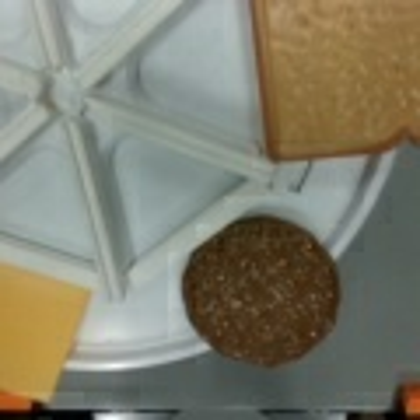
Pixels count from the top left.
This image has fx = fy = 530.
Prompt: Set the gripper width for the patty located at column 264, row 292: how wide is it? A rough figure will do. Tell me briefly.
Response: 0.07 m or so.

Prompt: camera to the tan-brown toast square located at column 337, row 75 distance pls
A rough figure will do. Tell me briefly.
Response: 0.20 m from the camera.

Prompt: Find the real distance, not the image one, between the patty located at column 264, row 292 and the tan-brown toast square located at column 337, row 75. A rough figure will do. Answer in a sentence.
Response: My estimate is 0.10 m.

